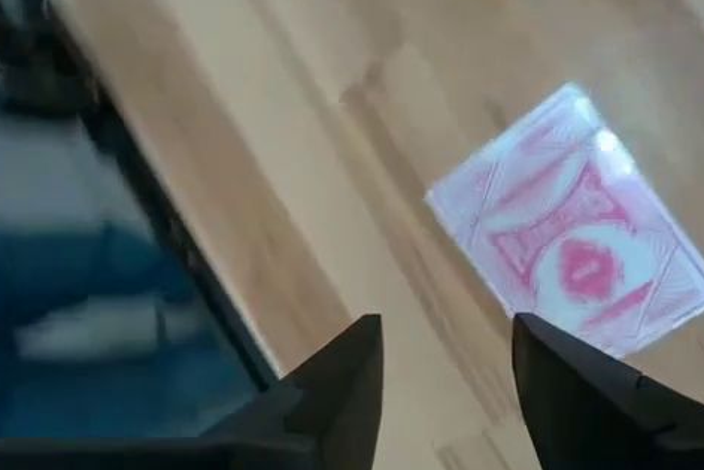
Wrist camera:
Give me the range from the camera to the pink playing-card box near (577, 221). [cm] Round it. Roughly 17 centimetres
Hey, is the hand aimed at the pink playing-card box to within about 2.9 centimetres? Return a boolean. False
